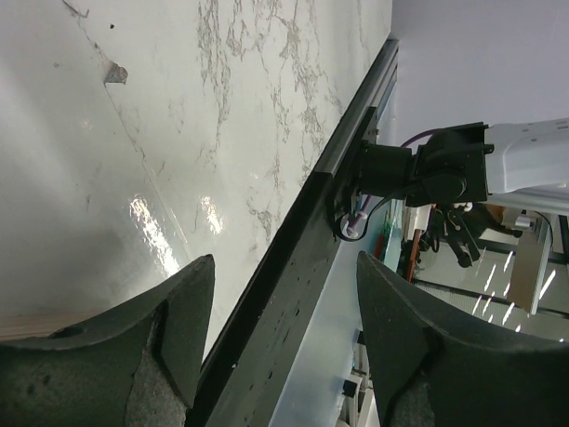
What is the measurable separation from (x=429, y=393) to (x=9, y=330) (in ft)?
0.361

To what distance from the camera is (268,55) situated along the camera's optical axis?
0.212 m

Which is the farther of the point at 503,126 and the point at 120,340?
the point at 503,126

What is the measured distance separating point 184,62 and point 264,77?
0.239 feet

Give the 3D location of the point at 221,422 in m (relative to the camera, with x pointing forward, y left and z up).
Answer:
(0.235, 0.041, -0.137)

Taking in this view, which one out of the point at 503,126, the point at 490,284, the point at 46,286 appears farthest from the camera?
the point at 490,284

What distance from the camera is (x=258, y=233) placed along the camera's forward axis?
0.243 m

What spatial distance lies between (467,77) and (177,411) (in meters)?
0.687

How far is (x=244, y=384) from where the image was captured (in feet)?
0.849

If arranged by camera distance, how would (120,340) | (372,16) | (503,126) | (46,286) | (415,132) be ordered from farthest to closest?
(415,132)
(372,16)
(503,126)
(46,286)
(120,340)

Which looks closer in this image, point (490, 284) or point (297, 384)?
point (297, 384)

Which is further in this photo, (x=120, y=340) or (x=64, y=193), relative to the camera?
(x=64, y=193)

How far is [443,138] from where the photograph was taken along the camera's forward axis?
38.8cm

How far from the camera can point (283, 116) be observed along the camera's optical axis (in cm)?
24.7

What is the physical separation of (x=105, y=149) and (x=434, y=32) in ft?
2.059

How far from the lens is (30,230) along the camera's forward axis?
0.103m

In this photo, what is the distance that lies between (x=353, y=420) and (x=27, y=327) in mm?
831

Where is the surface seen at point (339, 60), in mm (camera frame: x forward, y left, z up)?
(340, -52, 143)

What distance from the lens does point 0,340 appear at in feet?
0.322

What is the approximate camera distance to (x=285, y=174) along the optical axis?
0.270m

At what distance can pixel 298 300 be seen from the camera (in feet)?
1.116

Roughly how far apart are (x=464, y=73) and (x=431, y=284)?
4.201m

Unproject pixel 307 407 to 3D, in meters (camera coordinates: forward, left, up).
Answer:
(0.449, -0.028, -0.242)
